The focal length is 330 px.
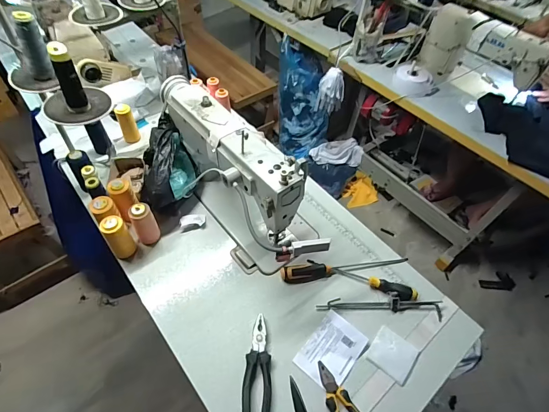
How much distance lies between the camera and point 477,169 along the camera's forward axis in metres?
1.613

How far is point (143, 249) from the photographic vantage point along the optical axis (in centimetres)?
76.1

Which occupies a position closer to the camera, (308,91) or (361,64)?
(361,64)

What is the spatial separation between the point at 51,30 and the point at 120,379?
1231 mm

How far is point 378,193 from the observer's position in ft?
5.862

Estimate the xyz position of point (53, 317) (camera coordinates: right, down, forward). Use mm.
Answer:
(-893, 452, 1318)

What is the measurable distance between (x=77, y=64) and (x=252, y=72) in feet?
3.323

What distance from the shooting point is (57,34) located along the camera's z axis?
101.1cm

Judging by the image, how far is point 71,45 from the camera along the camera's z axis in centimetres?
103.3

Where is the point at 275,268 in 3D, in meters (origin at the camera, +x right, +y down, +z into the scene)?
(0.002, 0.143, 0.753)

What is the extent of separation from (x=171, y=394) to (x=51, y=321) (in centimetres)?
56.8

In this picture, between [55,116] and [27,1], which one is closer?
[55,116]

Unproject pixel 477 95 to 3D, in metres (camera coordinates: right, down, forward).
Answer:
(0.744, -0.402, 1.193)

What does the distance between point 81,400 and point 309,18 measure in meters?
1.848

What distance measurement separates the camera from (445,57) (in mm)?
1277

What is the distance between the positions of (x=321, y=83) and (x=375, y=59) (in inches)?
9.14

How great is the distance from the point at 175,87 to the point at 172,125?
0.331ft

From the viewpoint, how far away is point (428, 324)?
0.694m

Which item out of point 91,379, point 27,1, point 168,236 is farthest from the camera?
point 91,379

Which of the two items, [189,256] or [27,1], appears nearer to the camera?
[189,256]

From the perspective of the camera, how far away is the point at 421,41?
1349 millimetres

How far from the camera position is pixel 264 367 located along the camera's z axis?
612 mm

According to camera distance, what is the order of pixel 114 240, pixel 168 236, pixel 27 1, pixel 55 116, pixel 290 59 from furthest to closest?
pixel 290 59 > pixel 27 1 > pixel 168 236 > pixel 114 240 > pixel 55 116
